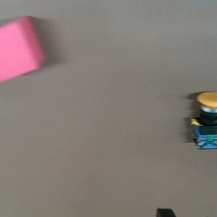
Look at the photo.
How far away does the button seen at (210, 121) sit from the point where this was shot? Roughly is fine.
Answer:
445 millimeters
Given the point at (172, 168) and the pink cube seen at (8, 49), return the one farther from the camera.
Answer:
The point at (172, 168)
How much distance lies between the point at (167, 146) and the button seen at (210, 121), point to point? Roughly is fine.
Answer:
79 millimeters
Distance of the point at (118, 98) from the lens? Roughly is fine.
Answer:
454 millimeters
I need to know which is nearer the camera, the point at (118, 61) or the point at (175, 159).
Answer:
The point at (118, 61)
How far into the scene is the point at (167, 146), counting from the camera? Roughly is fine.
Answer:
489 millimeters
